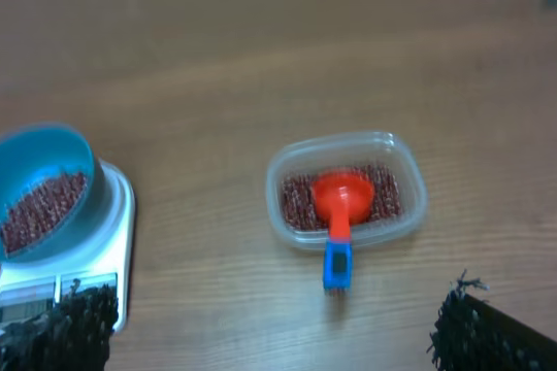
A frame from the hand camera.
The white scale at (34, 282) lies roughly 16 inches from the fingertips.
The orange scoop lies ahead of the gripper tips, along the gripper axis, by 11 inches.
Seen from the wrist camera, the container at (349, 148) is offset from the fingertips by 3 inches right.
Distance from the claw tips to the bowl at (43, 150) is estimated at 17 inches.
Relative to my fingers, the orange scoop is on my right.
The approach-axis offset between the TCP and the container at (349, 148) is 11 inches.
